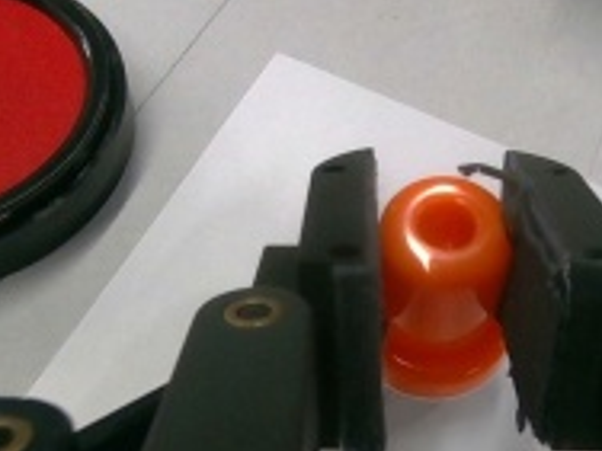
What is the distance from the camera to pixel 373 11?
0.169 meters

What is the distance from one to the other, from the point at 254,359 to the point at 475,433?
64mm

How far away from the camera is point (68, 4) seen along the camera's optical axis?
0.147 meters

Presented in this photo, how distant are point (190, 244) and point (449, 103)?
2.56 inches

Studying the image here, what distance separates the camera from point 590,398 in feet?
0.251

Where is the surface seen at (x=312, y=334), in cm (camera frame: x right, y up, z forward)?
(0.1, -1.1, 7.0)

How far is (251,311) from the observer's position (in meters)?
0.075

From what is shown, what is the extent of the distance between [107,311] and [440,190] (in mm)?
64

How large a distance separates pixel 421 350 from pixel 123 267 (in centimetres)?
5.9

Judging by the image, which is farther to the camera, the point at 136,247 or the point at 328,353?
the point at 136,247

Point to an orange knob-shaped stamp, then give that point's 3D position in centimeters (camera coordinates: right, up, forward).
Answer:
[443, 279], at (1.9, -0.7, 9.3)

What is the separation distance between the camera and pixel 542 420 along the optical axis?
0.079 meters

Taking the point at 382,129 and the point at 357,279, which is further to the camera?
the point at 382,129

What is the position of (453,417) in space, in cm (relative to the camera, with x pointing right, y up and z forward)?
(2.6, -3.3, 11.6)

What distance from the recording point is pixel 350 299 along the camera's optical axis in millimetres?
75

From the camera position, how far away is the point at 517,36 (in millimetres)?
166

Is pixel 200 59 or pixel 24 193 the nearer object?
pixel 24 193

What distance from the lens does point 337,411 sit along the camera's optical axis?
0.077 m
